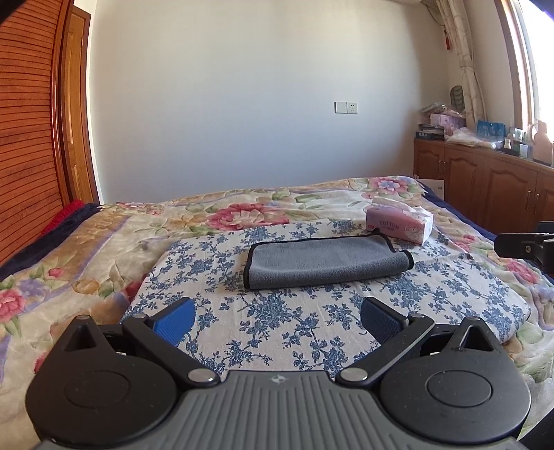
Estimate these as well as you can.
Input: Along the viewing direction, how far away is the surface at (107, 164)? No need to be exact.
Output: About 1.6 m.
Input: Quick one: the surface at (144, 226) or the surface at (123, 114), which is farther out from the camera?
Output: The surface at (123, 114) lies farther out.
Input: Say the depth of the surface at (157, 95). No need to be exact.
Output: The depth is 1.5 m.
